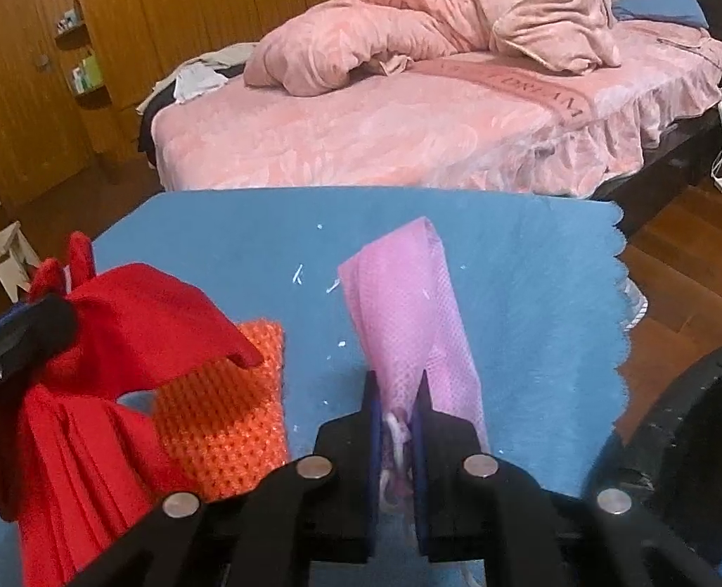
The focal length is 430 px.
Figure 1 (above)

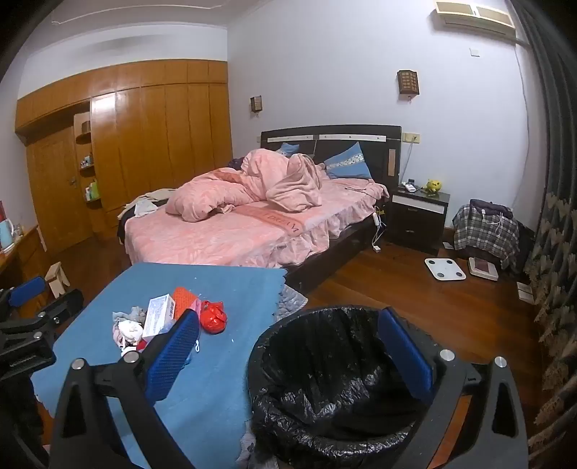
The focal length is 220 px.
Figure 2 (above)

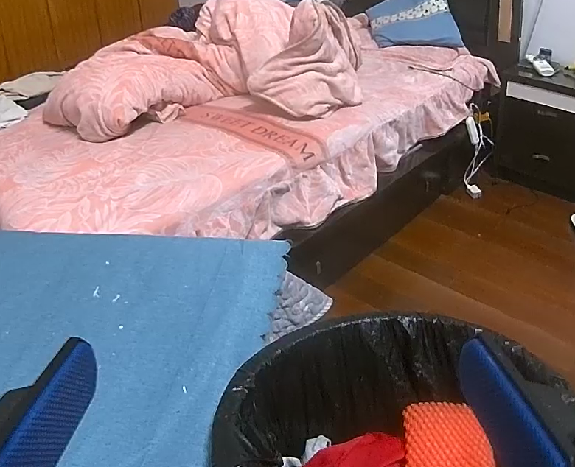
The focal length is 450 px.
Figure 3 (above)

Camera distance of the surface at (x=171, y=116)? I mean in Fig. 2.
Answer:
Estimated at 2588 mm.
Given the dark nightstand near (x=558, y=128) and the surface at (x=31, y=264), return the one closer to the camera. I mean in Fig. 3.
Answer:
The nearer one is the surface at (x=31, y=264).
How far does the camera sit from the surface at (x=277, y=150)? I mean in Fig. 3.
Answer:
The camera is 1097 mm from the surface at (x=277, y=150).
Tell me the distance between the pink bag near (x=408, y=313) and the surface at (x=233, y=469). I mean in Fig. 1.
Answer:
Approximately 143 mm.
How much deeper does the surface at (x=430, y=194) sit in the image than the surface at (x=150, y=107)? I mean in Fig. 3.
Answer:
Looks like 381 mm.
